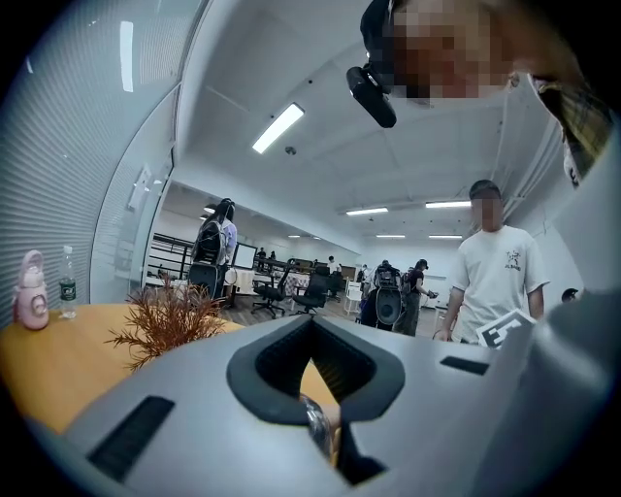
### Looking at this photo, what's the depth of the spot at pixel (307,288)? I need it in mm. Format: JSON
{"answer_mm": 2924}

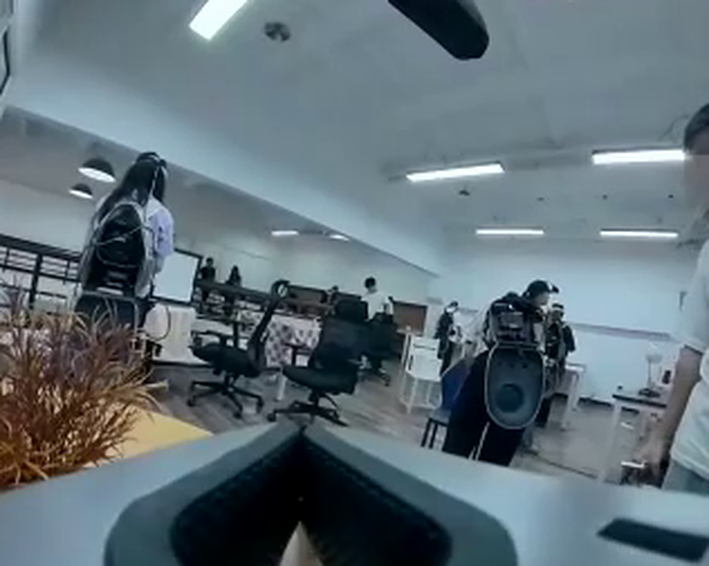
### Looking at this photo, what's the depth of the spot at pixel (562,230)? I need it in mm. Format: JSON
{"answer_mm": 5598}

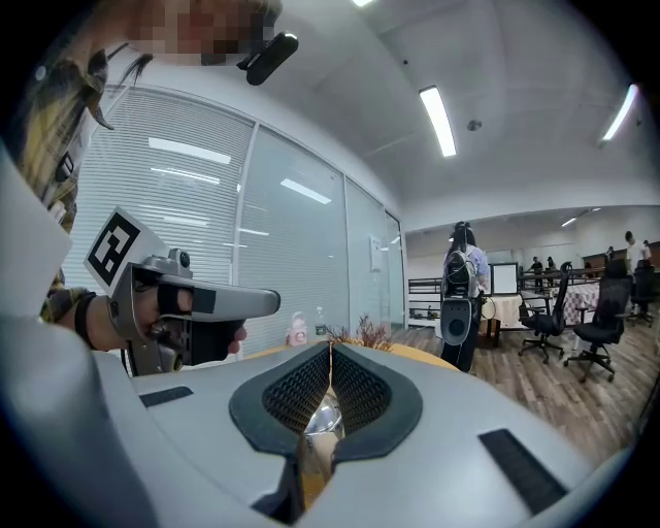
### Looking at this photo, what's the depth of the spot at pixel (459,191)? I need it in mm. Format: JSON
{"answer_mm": 2560}

